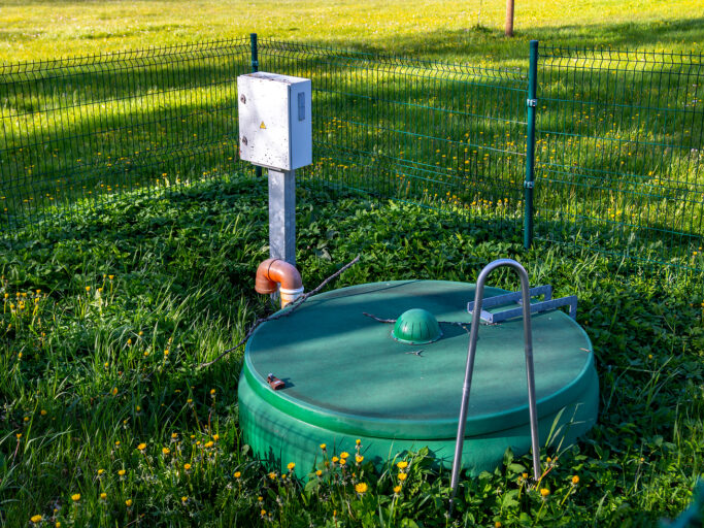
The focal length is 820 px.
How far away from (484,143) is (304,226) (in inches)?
122

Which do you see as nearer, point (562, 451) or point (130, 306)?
point (562, 451)

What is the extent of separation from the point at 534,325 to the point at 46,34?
17.2 meters

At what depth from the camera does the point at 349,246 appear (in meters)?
6.08

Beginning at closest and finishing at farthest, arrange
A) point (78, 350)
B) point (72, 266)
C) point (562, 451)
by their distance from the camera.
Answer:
point (562, 451), point (78, 350), point (72, 266)

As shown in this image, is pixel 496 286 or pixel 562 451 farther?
pixel 496 286

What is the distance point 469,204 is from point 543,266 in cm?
161

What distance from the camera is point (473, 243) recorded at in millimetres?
6108

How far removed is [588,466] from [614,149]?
16.5 feet

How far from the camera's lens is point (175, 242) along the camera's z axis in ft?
20.0

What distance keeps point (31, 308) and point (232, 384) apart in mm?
1517

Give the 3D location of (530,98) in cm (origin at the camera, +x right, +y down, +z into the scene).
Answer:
(130, -121, 596)

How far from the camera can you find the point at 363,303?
4786 mm

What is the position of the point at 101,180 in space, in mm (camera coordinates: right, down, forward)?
(-2457, -814, 7983)

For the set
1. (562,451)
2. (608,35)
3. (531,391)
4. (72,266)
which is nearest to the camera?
(531,391)

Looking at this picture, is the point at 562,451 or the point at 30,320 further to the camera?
the point at 30,320

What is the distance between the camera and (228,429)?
13.4ft

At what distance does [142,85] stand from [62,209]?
6.52 meters

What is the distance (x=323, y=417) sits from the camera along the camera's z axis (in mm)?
3570

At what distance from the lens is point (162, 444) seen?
13.0ft

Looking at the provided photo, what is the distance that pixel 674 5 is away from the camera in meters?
20.3

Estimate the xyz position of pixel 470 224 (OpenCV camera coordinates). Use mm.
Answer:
(936, -313, 6444)

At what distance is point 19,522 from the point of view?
3408mm
